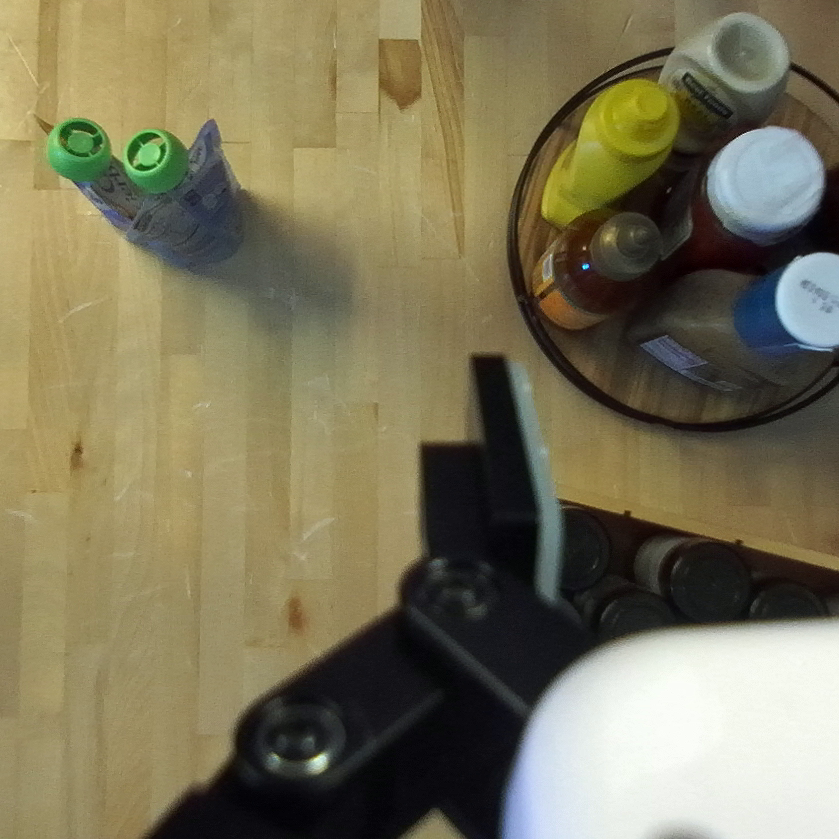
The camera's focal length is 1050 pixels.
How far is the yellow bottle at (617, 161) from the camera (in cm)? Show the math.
True size ≈ 4.1 cm
Endpoints: (577, 136), (644, 178)
Apparent size = sqrt((644 - 577)^2 + (178 - 136)^2) = 79 px
Depth = focal length * true size / apparent size = 1050 * 4.1 / 79 = 54.5 cm
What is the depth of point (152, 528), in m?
0.672
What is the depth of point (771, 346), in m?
0.492
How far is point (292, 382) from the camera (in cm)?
68.0
